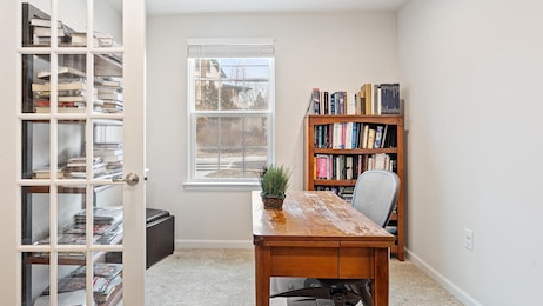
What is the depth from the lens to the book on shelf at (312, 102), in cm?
361.7
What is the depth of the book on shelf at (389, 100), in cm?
356.6
